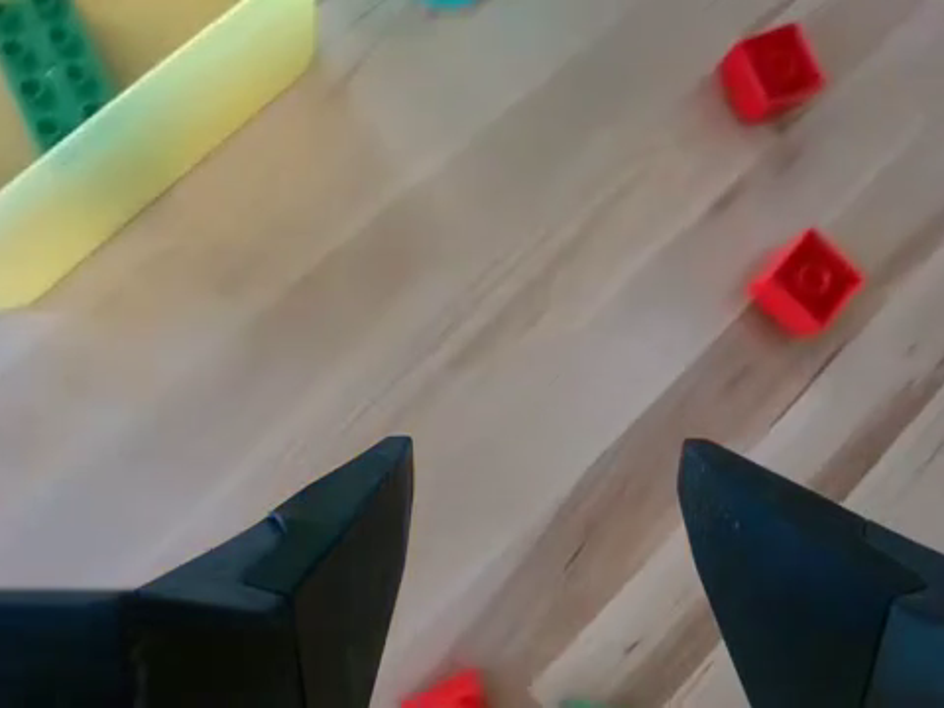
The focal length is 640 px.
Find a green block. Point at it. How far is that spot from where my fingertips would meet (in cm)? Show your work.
Where the fingertips would meet: pixel (559, 471), depth ≈ 11.0 cm
Green block: pixel (44, 71), depth ≈ 23.2 cm
Ahead = object depth - fingertip depth = 23.2 - 11.0 = 12.2 cm
Right of the fingertips ≈ -17.8 cm
Down from the fingertips ≈ -12.5 cm
Total distance = √(ahead² + right² + down²) = √(12.2² + (-17.8)² + (-12.5)²) = 24.9 cm
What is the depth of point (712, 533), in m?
0.10
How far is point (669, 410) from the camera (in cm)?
26.7
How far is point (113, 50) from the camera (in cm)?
25.4
